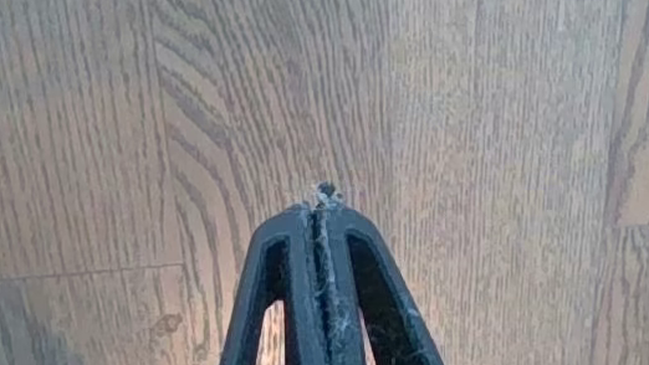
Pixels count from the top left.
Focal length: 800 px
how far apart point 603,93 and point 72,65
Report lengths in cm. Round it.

29

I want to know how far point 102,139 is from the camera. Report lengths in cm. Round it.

44

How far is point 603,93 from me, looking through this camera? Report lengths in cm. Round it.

45

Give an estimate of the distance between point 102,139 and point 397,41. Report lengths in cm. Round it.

17

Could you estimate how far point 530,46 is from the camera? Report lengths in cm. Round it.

44

